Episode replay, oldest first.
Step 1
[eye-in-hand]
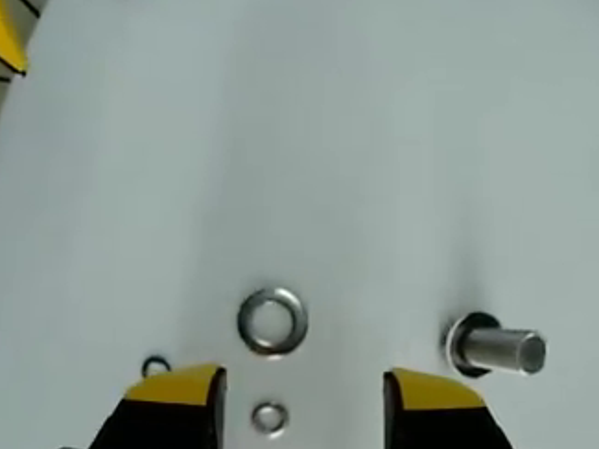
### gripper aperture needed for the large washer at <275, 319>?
Approx. 0.036 metres.

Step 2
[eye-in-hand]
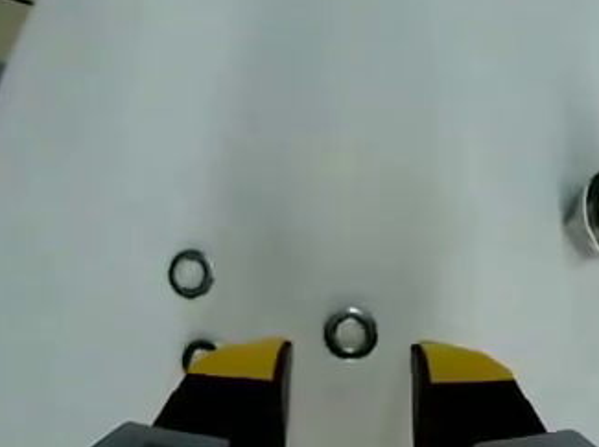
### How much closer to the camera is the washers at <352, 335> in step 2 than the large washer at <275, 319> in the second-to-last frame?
0.062 metres.

